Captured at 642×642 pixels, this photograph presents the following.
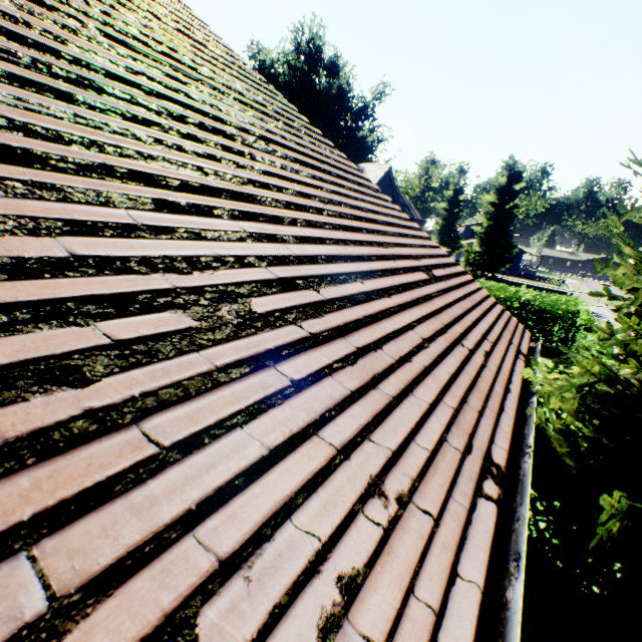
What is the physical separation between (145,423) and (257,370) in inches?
20.6

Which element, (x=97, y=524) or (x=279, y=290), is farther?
(x=279, y=290)

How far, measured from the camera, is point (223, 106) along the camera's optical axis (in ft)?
9.79

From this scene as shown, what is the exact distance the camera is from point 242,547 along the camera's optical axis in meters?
1.04

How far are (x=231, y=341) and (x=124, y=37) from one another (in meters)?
2.75

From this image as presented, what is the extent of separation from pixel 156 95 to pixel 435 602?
11.3 ft

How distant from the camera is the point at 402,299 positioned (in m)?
3.16

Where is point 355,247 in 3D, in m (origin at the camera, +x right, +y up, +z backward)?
(0.34, 0.72, -3.14)

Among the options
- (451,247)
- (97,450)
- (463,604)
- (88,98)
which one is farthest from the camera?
(451,247)

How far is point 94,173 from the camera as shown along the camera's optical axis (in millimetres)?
1526

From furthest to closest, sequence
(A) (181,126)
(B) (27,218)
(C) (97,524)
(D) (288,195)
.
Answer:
(D) (288,195), (A) (181,126), (B) (27,218), (C) (97,524)

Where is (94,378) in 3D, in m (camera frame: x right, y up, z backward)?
(-0.73, -0.19, -1.04)

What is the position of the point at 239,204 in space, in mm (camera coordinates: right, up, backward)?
(-561, 802, -2203)

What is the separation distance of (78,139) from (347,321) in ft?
5.82

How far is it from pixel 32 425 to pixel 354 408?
1341 millimetres

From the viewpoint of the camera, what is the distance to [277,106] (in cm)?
413

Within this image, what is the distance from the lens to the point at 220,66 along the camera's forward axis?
3572mm

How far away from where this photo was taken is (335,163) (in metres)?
4.41

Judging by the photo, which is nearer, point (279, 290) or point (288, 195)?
point (279, 290)

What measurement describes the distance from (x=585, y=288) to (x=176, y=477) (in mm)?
77027

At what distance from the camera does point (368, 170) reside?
33.5 meters

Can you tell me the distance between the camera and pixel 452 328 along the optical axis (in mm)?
3656

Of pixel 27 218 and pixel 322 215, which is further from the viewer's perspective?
pixel 322 215
